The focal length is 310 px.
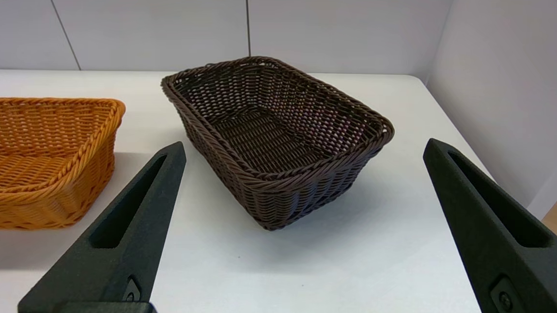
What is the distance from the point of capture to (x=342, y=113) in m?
0.410

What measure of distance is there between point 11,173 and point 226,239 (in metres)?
0.320

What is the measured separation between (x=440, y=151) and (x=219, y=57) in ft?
2.099

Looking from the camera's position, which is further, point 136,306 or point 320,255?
point 320,255

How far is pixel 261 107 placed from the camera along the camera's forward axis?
1.774 feet

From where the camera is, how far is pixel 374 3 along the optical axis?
607 millimetres

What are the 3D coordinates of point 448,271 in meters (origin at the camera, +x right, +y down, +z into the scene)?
(0.164, 0.111, 0.299)

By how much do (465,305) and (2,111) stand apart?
0.597 metres

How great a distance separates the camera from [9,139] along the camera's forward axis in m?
0.438

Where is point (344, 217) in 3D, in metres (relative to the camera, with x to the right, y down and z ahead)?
(0.075, 0.070, 0.355)

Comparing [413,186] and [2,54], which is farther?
[2,54]

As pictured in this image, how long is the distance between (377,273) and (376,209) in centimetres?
8.7

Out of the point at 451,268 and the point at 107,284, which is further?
the point at 451,268

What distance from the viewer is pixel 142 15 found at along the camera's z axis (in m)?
0.634

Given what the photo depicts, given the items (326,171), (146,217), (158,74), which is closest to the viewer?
(146,217)

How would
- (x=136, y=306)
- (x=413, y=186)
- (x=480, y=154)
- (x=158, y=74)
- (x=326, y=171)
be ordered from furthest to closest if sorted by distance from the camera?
(x=158, y=74), (x=480, y=154), (x=413, y=186), (x=326, y=171), (x=136, y=306)

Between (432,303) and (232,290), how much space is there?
18.0cm

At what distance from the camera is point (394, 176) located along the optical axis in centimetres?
41.3

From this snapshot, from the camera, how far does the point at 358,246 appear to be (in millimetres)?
323

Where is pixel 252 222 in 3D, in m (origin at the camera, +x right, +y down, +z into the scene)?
(-0.029, 0.075, 0.350)

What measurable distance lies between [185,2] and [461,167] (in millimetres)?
644

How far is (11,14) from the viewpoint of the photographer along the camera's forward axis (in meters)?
0.642

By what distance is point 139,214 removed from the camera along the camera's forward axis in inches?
3.33
